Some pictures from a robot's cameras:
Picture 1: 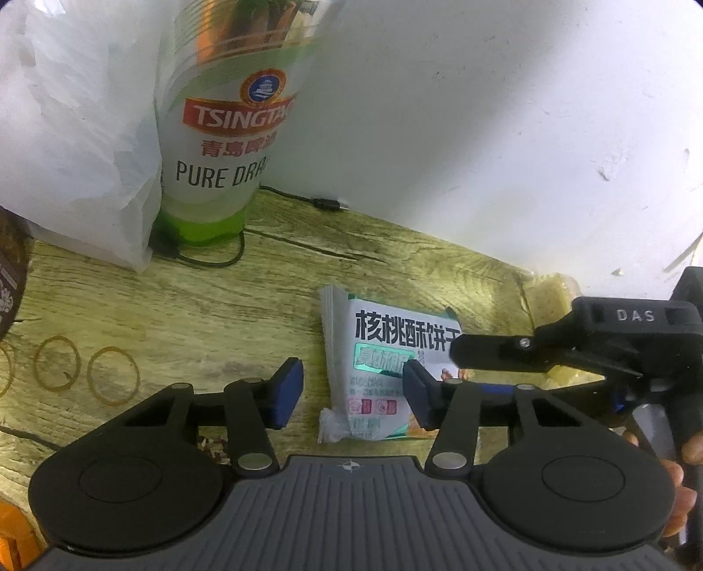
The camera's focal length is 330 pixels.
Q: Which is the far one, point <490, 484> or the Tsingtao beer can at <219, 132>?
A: the Tsingtao beer can at <219, 132>
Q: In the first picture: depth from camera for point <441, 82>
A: about 15.3 cm
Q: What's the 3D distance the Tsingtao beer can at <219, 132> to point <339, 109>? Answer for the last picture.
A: about 8.8 cm
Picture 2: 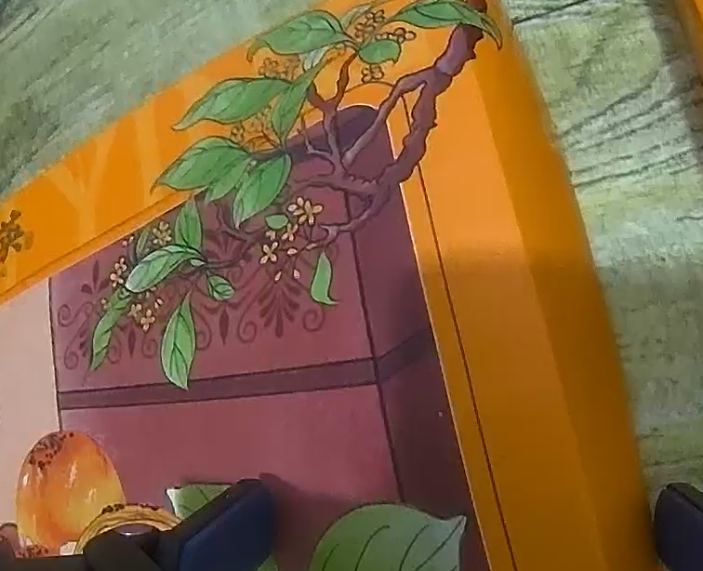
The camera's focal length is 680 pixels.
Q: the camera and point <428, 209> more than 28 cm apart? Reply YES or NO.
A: NO
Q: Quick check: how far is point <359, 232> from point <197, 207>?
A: about 5.1 cm
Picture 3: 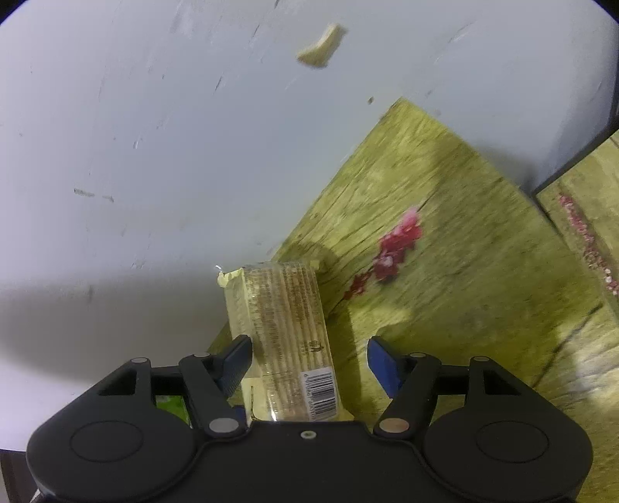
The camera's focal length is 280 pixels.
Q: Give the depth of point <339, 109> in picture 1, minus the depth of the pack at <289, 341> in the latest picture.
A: 3.9 cm
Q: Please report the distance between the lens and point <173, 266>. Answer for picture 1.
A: about 16.9 cm
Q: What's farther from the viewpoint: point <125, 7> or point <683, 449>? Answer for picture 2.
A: point <125, 7>
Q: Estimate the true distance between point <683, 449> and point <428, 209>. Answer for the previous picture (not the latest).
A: about 7.8 cm
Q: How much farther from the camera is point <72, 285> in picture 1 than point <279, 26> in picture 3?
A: 2.5 cm
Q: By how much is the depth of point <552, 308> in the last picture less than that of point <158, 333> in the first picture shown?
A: 6.4 cm
